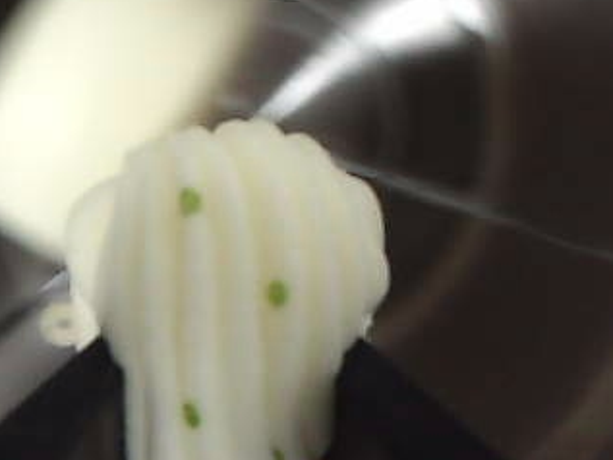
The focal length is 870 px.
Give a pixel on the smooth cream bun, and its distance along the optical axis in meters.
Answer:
(95,72), 0.143 meters

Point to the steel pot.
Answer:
[554,64]

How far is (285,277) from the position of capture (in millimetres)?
109

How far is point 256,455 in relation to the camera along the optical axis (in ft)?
0.361

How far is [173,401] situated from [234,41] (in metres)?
0.071

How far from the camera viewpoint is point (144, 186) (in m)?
0.113

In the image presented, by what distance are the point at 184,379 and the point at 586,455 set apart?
0.077 metres

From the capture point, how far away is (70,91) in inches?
5.63

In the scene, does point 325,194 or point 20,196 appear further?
point 20,196

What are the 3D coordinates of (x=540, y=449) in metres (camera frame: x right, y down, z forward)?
(0.039, 0.037, 0.158)

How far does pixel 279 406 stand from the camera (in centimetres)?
11.0

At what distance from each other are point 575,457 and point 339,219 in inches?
2.65

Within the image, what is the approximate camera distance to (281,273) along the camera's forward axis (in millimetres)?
109

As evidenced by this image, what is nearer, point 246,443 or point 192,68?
point 246,443

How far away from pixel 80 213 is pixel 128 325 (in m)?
0.021

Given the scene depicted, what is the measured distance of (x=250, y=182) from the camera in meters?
0.112

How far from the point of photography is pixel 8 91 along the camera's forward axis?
14.0 centimetres

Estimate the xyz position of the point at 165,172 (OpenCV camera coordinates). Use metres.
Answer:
(-0.018, -0.007, 0.112)
